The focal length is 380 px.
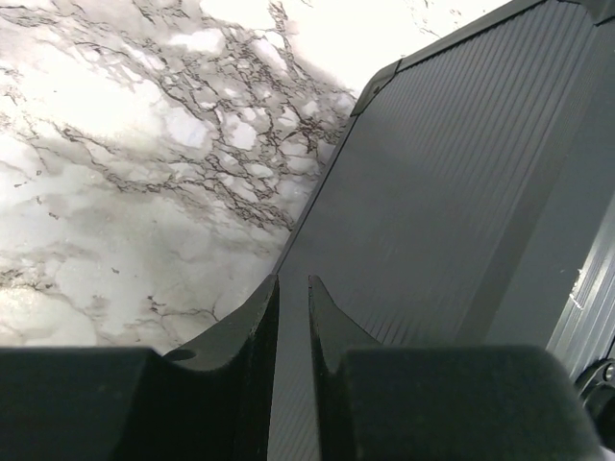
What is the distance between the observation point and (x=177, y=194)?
0.284m

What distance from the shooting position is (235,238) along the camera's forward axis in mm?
318

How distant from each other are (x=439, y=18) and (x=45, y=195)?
398 millimetres

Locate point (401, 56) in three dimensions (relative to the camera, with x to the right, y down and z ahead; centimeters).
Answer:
(9.0, -17.9, 37.3)

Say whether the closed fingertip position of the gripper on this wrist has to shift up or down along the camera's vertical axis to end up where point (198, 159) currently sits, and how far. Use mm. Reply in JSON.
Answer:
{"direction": "up", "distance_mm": 76}

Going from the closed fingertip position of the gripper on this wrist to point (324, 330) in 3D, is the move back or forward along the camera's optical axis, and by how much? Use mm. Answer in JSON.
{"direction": "back", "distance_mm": 60}

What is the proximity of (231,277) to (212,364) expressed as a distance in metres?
0.262

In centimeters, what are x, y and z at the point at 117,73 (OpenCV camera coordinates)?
(-12.8, -10.8, 24.8)

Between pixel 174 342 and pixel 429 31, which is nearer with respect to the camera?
pixel 174 342

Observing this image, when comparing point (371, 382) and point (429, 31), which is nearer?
point (371, 382)

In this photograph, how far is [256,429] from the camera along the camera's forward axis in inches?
3.30

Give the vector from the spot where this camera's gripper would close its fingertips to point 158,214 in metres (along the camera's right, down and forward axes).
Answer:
(-0.107, -0.034, 0.131)

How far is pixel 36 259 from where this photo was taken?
244 millimetres

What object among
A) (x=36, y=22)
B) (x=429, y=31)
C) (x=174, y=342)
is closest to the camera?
(x=36, y=22)

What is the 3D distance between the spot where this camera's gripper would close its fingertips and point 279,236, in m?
0.192

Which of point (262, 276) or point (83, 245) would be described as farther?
point (262, 276)

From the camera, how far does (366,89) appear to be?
1.112 feet

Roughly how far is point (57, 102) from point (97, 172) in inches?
1.87

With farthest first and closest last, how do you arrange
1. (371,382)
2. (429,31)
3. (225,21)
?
(429,31), (225,21), (371,382)

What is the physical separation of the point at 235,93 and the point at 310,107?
0.070 m

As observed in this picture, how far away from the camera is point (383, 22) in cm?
35.5

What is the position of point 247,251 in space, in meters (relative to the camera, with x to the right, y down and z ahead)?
(-0.055, 0.014, 0.325)

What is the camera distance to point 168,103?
0.268 meters

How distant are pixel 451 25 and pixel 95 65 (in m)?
0.354

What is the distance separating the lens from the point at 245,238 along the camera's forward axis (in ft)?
1.058

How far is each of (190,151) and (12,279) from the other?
0.143 metres

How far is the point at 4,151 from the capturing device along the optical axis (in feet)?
0.736
